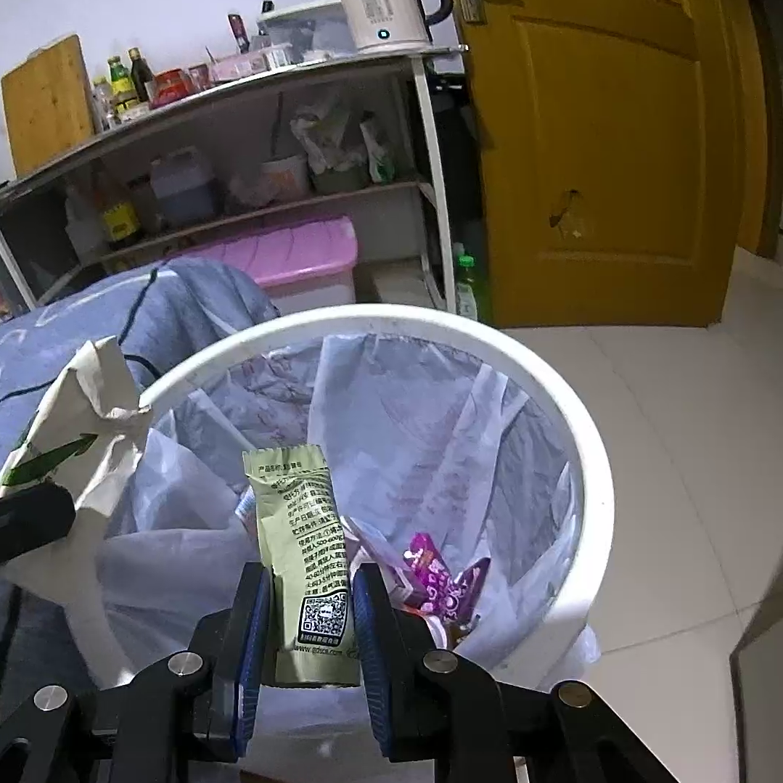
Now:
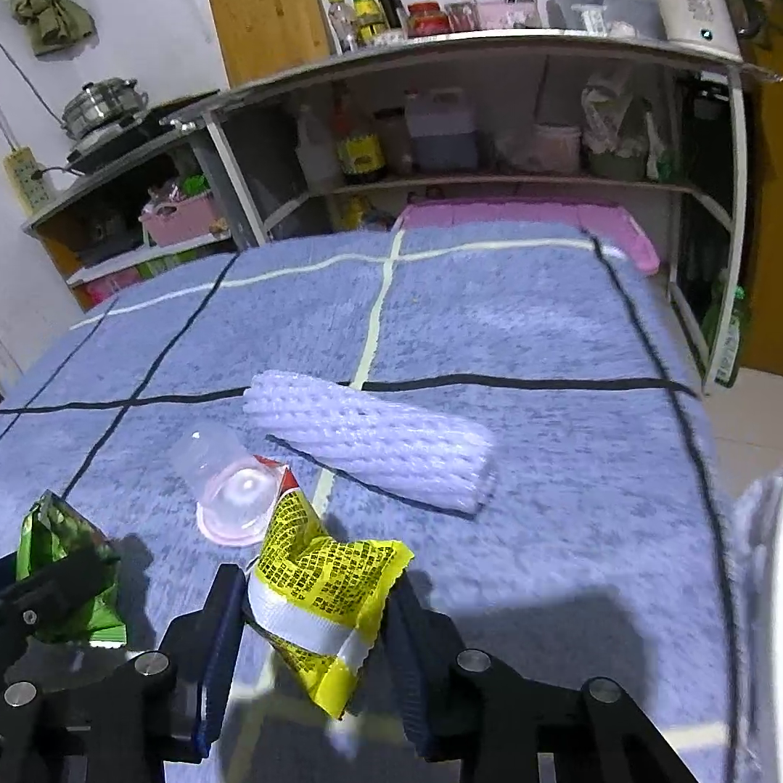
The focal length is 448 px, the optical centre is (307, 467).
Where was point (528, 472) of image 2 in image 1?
[5, 432]
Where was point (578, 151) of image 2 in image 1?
[305, 176]
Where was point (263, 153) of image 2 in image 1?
[37, 237]
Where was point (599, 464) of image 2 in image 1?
hidden
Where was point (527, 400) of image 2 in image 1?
[28, 396]
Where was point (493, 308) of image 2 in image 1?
[51, 346]
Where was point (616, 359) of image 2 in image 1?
hidden
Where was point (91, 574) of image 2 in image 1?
moved
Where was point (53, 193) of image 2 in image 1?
out of view
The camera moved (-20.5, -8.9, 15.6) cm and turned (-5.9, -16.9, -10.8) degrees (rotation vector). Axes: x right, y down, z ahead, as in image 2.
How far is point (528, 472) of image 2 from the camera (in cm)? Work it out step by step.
In image 1: (5, 432)
Lens distortion: too large to triangulate
Estimated depth ≈ 15.7 cm
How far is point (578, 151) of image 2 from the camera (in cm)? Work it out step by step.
In image 1: (305, 176)
Lens distortion: too large to triangulate
Estimated depth ≈ 66.9 cm
